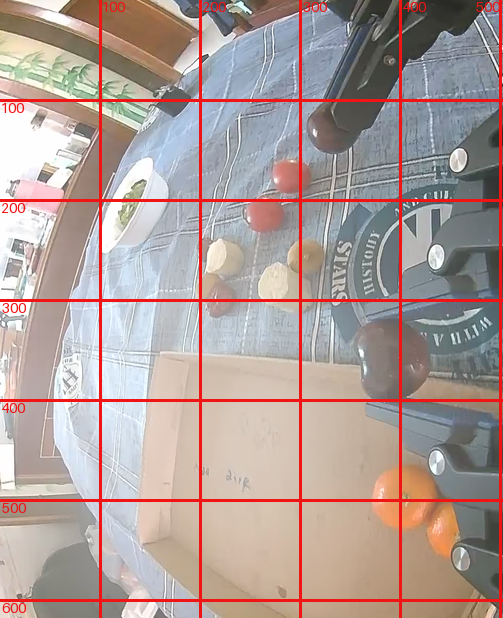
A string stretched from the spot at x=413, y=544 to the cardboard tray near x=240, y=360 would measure 7in.
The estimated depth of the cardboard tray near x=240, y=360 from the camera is 9in.
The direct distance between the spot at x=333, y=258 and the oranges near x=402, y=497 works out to 7in.
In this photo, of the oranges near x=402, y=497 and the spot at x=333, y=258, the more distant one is the spot at x=333, y=258.
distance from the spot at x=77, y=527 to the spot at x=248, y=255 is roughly 60in
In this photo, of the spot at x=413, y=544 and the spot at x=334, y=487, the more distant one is the spot at x=334, y=487.
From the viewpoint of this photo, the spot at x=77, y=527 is 43in away.
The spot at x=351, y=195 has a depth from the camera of 9in.
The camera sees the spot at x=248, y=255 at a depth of 12in.
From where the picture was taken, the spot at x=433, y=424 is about 3in away.
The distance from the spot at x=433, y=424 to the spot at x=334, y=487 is 5in.
